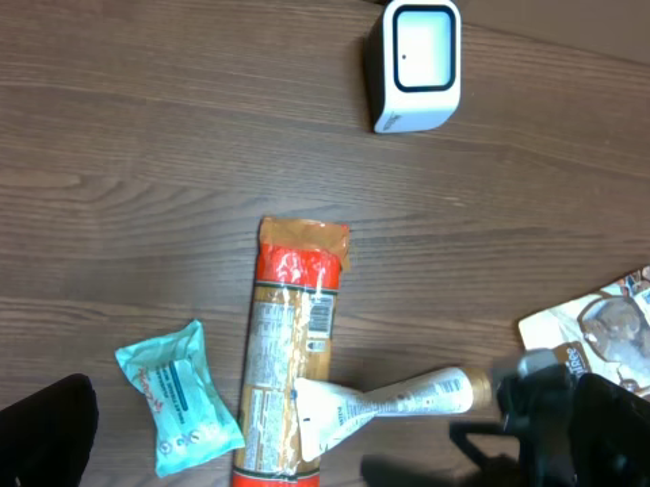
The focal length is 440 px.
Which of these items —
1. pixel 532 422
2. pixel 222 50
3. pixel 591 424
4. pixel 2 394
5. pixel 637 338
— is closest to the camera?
pixel 591 424

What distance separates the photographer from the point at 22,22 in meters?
0.435

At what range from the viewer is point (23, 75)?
1.412 feet

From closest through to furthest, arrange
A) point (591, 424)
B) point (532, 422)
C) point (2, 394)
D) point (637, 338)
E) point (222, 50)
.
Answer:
1. point (591, 424)
2. point (532, 422)
3. point (2, 394)
4. point (222, 50)
5. point (637, 338)

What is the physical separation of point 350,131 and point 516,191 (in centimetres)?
22.6

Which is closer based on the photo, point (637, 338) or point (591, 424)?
point (591, 424)

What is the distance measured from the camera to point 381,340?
1.607ft

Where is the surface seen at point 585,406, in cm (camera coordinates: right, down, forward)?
(4.6, 2.9, 7.8)

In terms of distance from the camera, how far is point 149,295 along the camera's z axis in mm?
436

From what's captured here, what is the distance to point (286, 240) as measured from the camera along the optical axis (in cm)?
45.7

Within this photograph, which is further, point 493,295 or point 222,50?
point 493,295

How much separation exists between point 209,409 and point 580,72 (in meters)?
0.630

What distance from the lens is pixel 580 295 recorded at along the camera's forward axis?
560 mm

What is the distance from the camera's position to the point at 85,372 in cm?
41.5

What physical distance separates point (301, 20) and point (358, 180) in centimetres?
19.7

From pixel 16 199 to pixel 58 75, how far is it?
0.132 m

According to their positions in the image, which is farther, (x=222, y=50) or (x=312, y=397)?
(x=222, y=50)

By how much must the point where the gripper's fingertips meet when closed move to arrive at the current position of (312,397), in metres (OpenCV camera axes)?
(-0.011, 0.119, 0.342)

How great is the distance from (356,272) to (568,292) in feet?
0.926

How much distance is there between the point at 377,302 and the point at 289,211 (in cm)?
14.1

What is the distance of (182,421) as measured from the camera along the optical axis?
0.403 meters

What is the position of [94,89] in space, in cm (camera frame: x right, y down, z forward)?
(-23.6, -15.7, 44.5)

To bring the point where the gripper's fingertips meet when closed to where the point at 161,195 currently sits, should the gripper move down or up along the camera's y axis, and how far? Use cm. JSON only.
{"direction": "up", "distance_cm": 8.3}

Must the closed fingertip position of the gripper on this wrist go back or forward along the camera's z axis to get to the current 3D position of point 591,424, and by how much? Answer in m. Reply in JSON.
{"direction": "back", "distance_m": 0.020}

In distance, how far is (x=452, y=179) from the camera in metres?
0.533

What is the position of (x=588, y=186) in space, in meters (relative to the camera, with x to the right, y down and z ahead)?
(0.350, -0.076, 0.582)

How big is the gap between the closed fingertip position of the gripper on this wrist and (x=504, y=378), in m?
0.190
